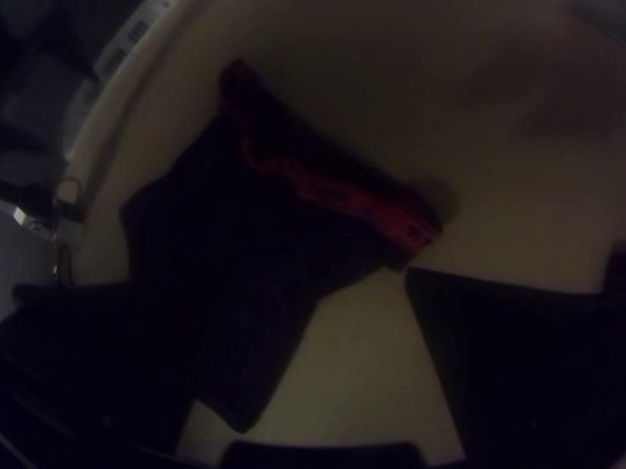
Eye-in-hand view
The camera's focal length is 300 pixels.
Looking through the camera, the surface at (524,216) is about 182 millimeters away.
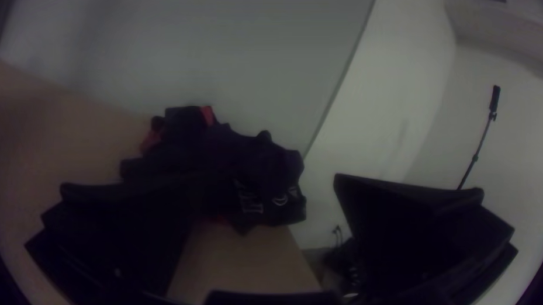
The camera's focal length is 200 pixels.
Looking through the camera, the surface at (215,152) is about 318 millimeters away.
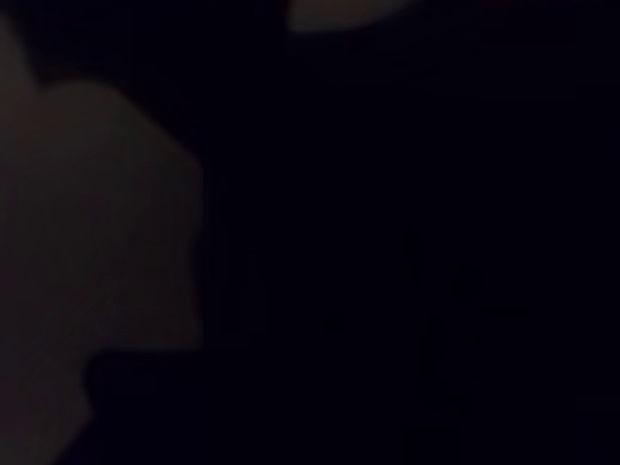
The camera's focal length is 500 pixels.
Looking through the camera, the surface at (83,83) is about 182 millimeters away.
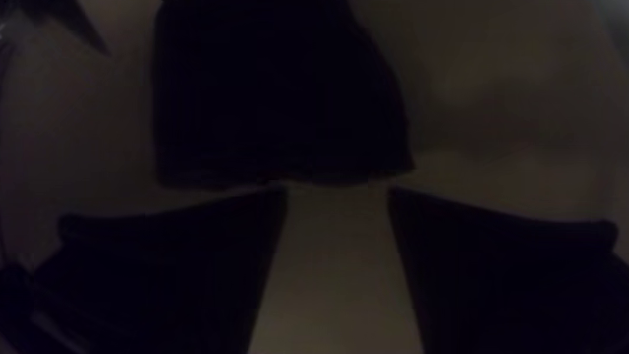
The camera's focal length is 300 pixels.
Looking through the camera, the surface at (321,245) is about 186 millimeters away.
